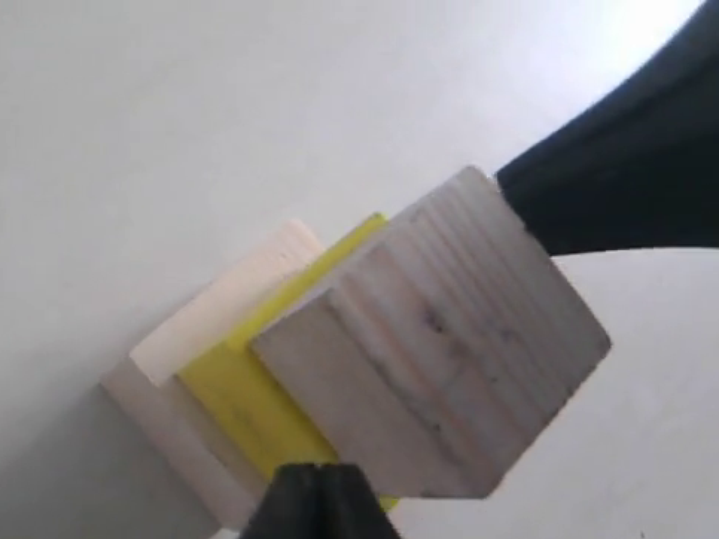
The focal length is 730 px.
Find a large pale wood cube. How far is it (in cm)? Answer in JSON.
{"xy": [441, 349], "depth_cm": 14.2}
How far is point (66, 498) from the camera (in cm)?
28.5
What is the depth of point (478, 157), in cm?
39.5
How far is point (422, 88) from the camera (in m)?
0.387
